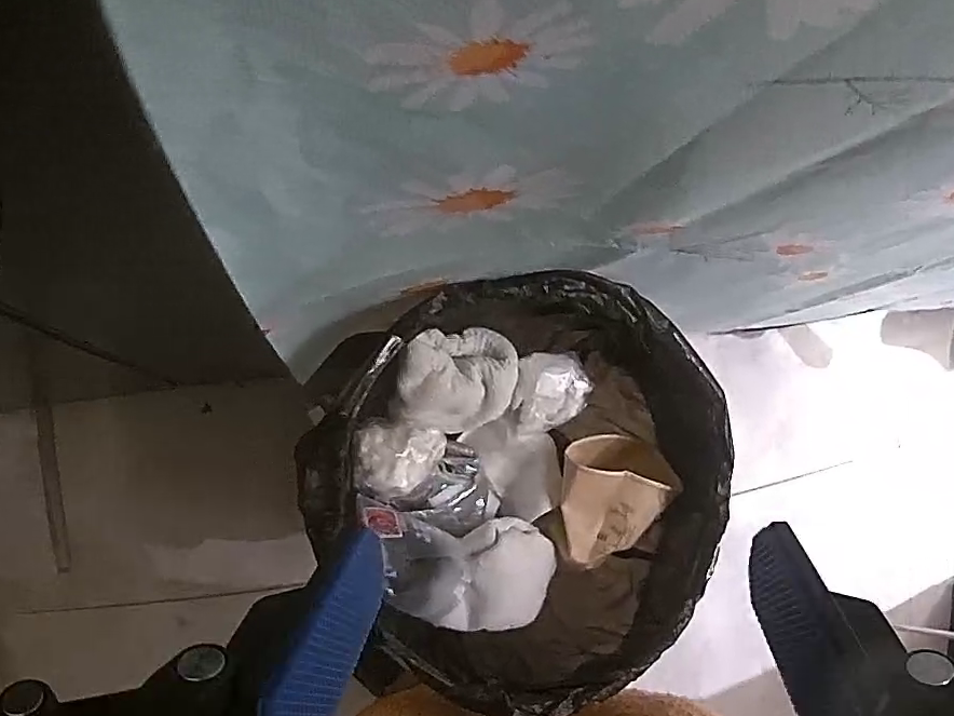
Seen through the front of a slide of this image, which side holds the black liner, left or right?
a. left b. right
b
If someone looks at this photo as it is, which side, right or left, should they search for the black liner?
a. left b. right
b
